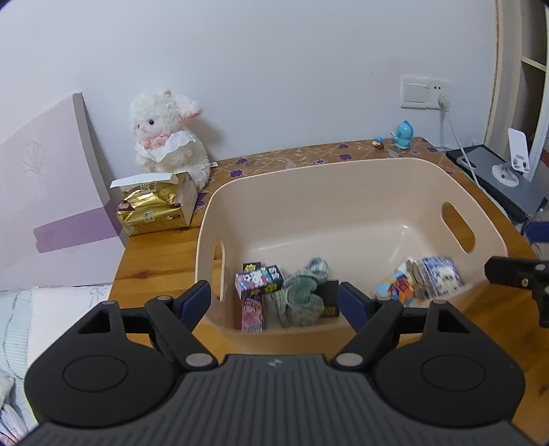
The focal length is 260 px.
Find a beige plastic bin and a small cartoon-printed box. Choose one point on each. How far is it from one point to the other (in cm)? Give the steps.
Beige plastic bin: pixel (361, 215), depth ≈ 36.1 cm
Small cartoon-printed box: pixel (267, 279), depth ≈ 28.2 cm
Difference across the image ≈ 15.2 cm
Depth difference = 36.1 - 28.2 = 7.9 cm
Distance = √(difference across the image² + depth difference²) = √(15.2² + 7.9²) = 17.1 cm
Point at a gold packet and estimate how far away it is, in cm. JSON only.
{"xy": [159, 202], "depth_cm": 42.1}
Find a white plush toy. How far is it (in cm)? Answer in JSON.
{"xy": [166, 146], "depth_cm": 44.3}
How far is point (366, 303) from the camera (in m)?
0.11
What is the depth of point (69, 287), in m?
0.67
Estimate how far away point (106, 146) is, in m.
0.54
